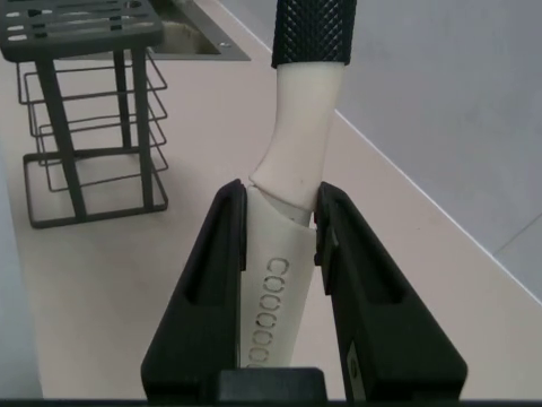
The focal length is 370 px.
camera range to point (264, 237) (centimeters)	11.9
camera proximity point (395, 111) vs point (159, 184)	point (159, 184)
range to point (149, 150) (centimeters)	37.8
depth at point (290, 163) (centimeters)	11.0
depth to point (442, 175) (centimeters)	60.4
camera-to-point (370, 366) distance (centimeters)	6.9
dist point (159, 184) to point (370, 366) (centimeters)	41.6
